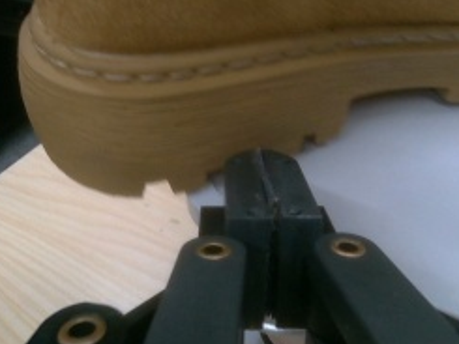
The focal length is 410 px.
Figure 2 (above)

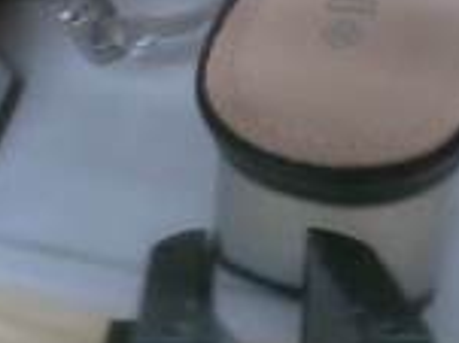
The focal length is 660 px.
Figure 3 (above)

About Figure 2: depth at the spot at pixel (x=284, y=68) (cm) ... 9
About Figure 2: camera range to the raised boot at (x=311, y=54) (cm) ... 9
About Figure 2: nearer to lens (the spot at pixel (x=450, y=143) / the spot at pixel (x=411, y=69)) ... spot at pixel (x=411, y=69)
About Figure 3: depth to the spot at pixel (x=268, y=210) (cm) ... 10
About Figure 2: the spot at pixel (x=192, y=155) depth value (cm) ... 10
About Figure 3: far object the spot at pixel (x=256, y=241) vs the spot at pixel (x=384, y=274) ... spot at pixel (x=256, y=241)
